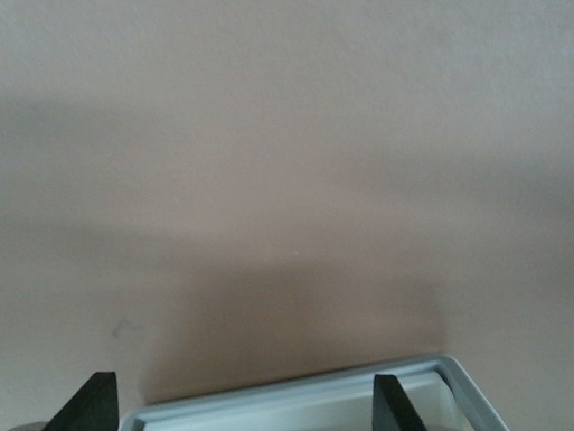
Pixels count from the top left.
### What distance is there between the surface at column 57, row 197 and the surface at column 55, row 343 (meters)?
Best guess: 0.127 meters.

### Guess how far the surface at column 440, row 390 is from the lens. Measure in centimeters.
It's about 34.6 centimeters away.

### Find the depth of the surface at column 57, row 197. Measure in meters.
I'd estimate 0.309 meters.

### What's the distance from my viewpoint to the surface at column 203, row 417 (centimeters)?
About 35.0 centimeters from the camera.

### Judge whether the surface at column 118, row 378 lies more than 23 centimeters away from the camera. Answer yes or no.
Yes.

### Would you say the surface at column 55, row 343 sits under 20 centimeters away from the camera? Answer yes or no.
No.

